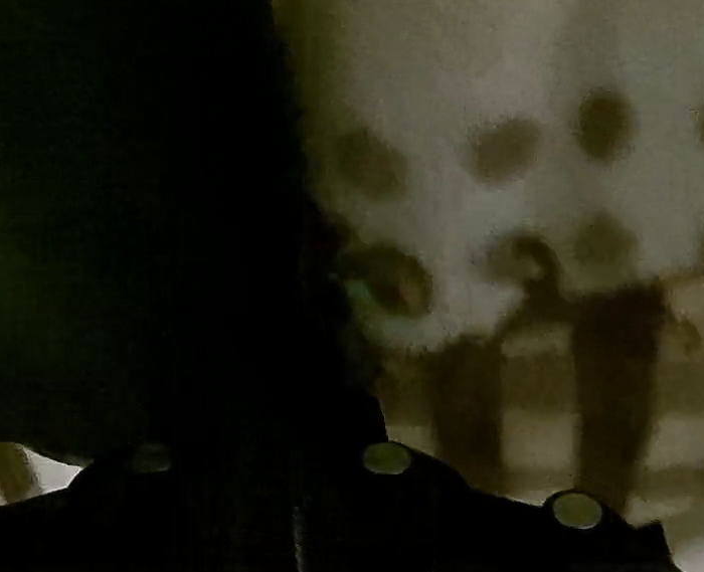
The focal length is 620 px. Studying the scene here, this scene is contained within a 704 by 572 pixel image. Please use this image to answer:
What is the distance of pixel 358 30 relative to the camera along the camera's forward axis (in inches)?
4.03

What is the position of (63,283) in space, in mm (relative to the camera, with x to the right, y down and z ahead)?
(-70, 1, 139)

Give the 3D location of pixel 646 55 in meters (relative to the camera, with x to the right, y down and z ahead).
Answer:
(0.051, -0.036, 0.090)

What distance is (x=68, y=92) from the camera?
0.11 metres

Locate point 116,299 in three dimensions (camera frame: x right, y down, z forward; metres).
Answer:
(-0.055, 0.004, 0.138)

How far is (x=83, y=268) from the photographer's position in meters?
0.14

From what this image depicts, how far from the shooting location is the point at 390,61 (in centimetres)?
10.4

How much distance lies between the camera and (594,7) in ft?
0.29

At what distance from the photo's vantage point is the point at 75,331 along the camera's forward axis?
0.14m

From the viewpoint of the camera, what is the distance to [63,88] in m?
0.11

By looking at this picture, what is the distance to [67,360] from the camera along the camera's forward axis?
5.94 inches

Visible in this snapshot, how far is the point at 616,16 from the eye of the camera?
88 mm
